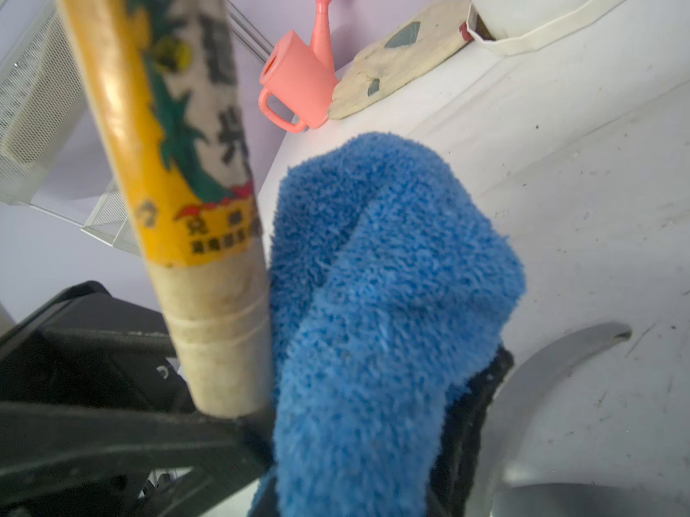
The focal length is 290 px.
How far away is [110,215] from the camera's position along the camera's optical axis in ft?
1.634

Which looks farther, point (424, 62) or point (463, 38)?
point (424, 62)

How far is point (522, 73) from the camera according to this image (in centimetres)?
25.5

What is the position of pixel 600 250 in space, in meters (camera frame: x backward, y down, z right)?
(-0.167, -0.005, 0.147)

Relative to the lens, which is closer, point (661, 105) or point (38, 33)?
point (661, 105)

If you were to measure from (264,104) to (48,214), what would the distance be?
1.291ft

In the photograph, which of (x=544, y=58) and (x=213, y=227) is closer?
(x=213, y=227)

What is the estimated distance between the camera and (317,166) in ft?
0.245

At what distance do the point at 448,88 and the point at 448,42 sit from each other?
0.179 feet

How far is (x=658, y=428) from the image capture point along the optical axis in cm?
12.9

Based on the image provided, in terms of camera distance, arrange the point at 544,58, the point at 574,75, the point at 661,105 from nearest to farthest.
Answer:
1. the point at 661,105
2. the point at 574,75
3. the point at 544,58

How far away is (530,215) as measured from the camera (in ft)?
0.666

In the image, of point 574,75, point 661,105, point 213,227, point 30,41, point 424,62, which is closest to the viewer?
point 213,227

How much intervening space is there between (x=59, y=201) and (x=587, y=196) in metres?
0.690

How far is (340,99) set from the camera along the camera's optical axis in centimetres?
47.2

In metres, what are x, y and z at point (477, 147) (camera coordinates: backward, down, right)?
(-0.259, -0.093, 0.119)

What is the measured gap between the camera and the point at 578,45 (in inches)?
8.93

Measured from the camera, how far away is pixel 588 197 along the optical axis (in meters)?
0.182

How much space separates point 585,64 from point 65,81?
1.900ft

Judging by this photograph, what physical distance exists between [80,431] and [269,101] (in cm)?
58.9

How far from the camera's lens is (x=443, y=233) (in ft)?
0.202

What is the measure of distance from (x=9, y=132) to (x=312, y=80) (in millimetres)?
401

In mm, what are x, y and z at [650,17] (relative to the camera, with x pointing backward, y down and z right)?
(-196, -155, 210)
